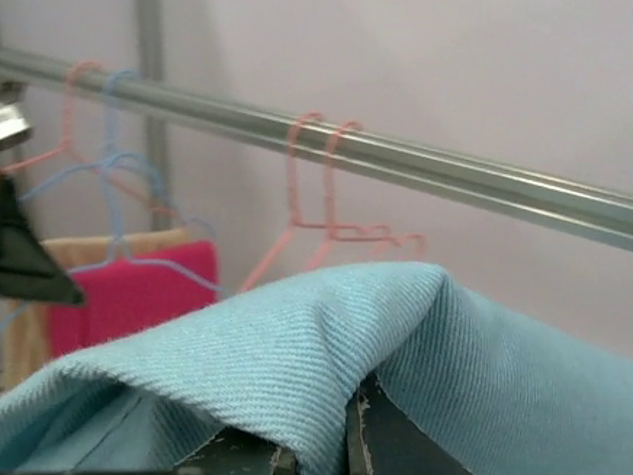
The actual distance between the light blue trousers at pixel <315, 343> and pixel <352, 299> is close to 18 mm.
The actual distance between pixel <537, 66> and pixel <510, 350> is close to 611 mm.
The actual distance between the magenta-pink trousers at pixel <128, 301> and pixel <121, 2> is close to 535 mm.
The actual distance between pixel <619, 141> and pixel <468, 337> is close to 606 mm.
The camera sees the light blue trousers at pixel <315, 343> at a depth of 101 mm.
